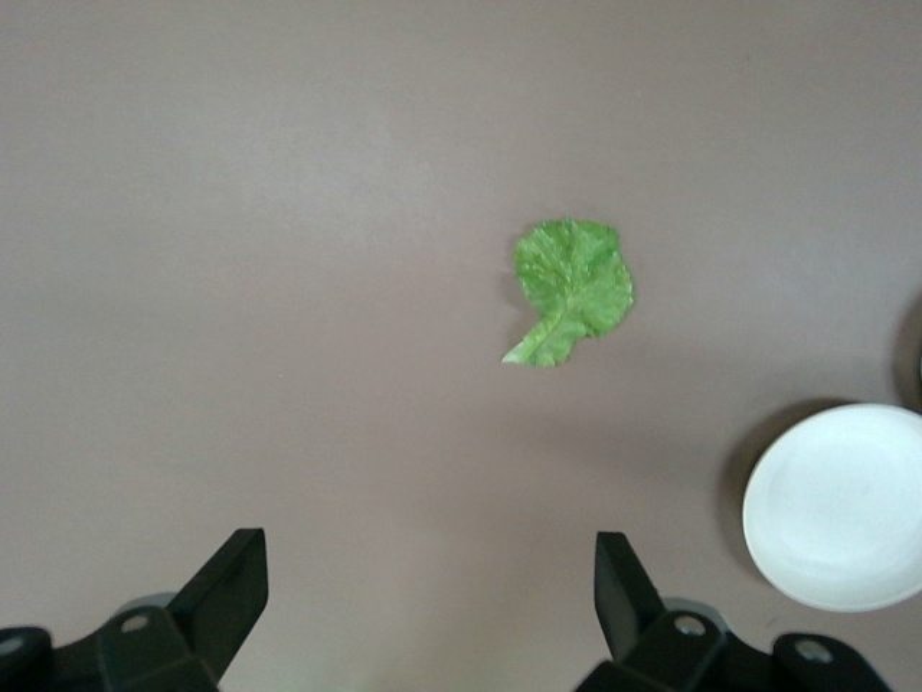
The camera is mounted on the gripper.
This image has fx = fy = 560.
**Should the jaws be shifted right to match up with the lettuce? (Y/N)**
Y

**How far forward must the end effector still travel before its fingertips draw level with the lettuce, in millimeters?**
413 millimetres

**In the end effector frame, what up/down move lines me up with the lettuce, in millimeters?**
up 102 millimetres

